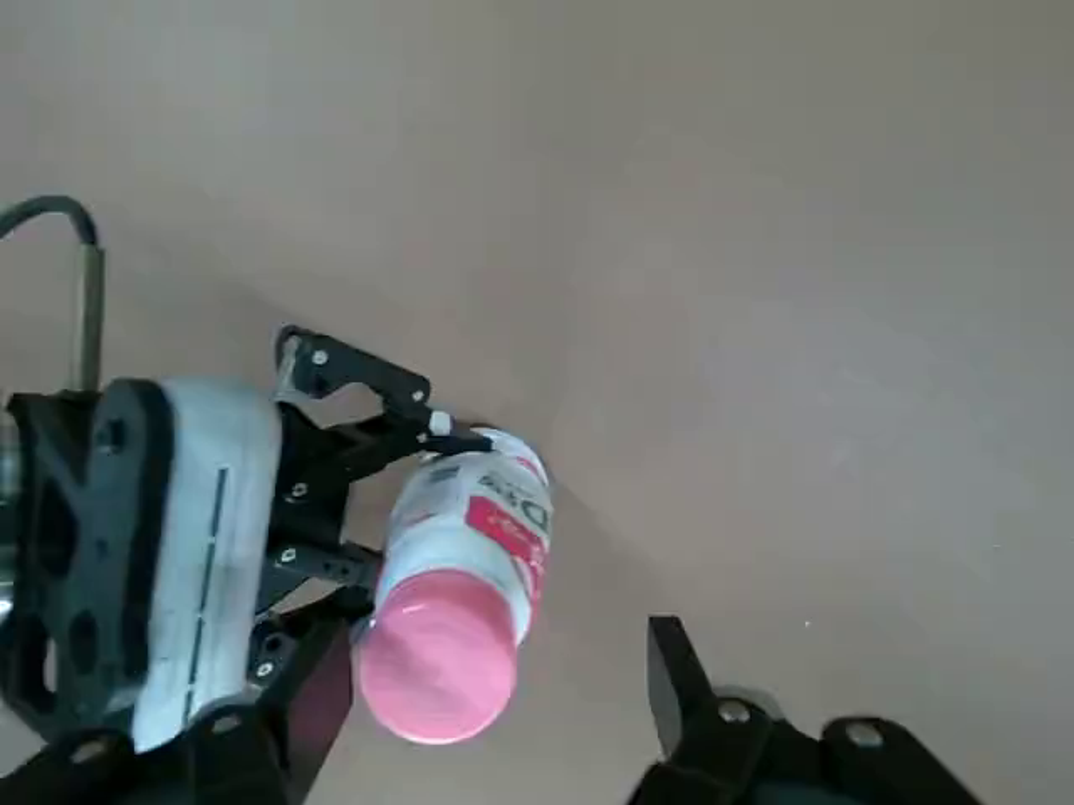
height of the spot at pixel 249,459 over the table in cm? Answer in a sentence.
Relative to the table, the height of the spot at pixel 249,459 is 20.0 cm.

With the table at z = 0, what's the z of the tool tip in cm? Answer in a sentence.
The fingertips are 19.6 cm off the table.

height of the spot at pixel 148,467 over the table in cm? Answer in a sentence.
Measured up from the table, the spot at pixel 148,467 is at 21.5 cm.

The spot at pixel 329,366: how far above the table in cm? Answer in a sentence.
The spot at pixel 329,366 is 12.8 cm above the table.

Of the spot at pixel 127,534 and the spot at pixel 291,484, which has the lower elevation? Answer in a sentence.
Of the spot at pixel 127,534 and the spot at pixel 291,484, the spot at pixel 291,484 is lower.

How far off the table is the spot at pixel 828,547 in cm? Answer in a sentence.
Relative to the table, the height of the spot at pixel 828,547 is 0.0 cm.

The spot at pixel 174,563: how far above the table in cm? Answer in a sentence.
Relative to the table, the height of the spot at pixel 174,563 is 20.8 cm.

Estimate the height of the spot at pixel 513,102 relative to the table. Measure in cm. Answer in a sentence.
Relative to the table, the height of the spot at pixel 513,102 is 0.0 cm.

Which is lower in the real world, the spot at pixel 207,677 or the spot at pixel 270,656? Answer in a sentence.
The one that's lower is the spot at pixel 270,656.

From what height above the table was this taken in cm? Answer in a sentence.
The camera is 34.5 cm above the table.

